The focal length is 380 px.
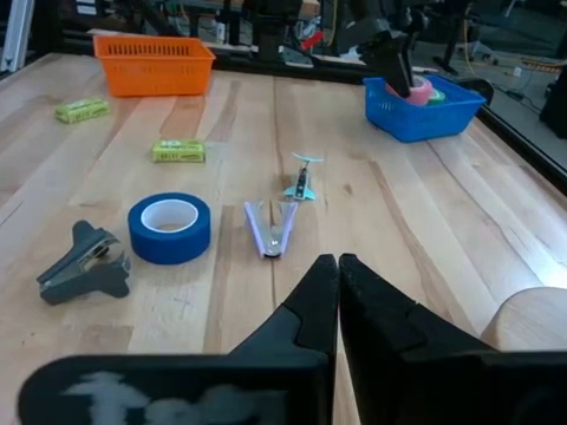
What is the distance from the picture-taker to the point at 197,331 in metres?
0.247

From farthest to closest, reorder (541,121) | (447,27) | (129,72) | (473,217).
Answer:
(447,27)
(541,121)
(129,72)
(473,217)

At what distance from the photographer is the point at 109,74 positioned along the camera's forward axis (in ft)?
1.690

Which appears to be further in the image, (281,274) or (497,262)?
(497,262)

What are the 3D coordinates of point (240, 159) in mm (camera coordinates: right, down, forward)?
(-47, -58, 429)

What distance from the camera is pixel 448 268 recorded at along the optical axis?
316 millimetres

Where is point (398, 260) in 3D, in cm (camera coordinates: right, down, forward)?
(9.7, 4.0, 31.9)

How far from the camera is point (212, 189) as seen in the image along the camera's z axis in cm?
37.8

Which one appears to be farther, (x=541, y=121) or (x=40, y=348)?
(x=541, y=121)

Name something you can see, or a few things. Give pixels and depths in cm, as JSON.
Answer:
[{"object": "dark clawed staple remover", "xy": [83, 266], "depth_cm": 25.4}, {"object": "blue tape roll", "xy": [169, 227], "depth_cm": 30.0}]

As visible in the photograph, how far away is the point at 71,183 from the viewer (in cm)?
36.3

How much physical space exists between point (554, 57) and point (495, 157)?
13.152ft

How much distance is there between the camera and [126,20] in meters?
0.683

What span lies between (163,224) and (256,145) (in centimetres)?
19.6

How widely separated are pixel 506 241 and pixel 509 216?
0.051m

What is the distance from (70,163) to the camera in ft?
1.281

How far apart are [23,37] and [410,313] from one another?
0.713 metres

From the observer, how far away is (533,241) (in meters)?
0.358
